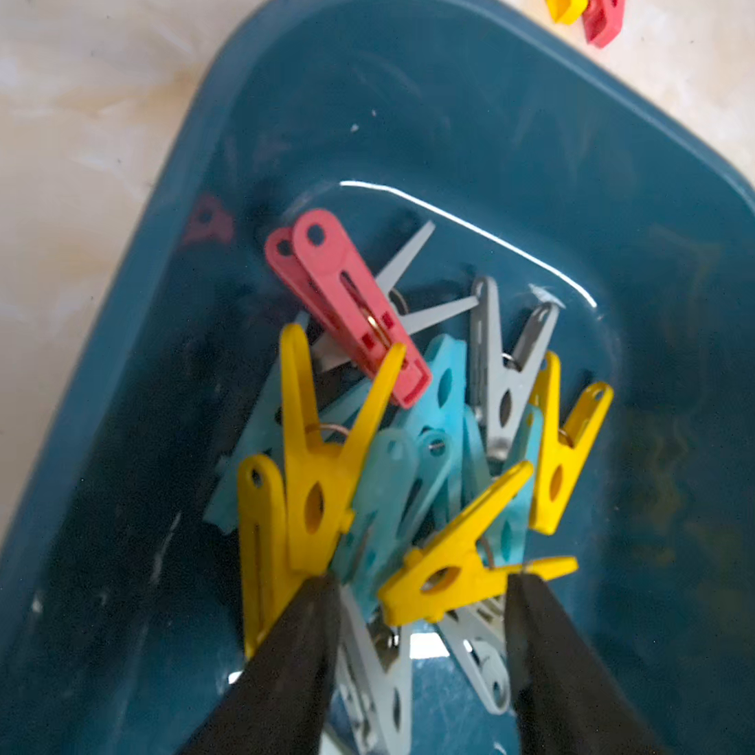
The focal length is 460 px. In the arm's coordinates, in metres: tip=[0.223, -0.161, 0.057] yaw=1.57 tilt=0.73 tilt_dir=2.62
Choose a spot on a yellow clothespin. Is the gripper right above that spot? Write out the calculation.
Yellow clothespin: pixel (439, 572)
Going straight down, the gripper lands at: (382, 566)
Offset right in the image ≈ 0.016 m
Offset up in the image ≈ -0.004 m
Image right, in the arm's axes = (cos(yaw), sin(yaw)) = (cos(1.57), sin(1.57)) = (0.001, 1.000)
Image up, in the arm's axes = (-sin(yaw), cos(yaw)) = (-1.000, 0.001)
Move = offset right * image right + offset up * image up = 0.016 * (0.001, 1.000) + (-0.004) * (-1.000, 0.001) = (0.004, 0.016) m
New position = tip + move = (0.223, -0.161) + (0.004, 0.016) = (0.227, -0.145) m
Length of the move = sqrt(0.004^2 + 0.016^2) = 0.016 m
Lined up (within 0.02 m)? 0.016 < 0.02, so yes
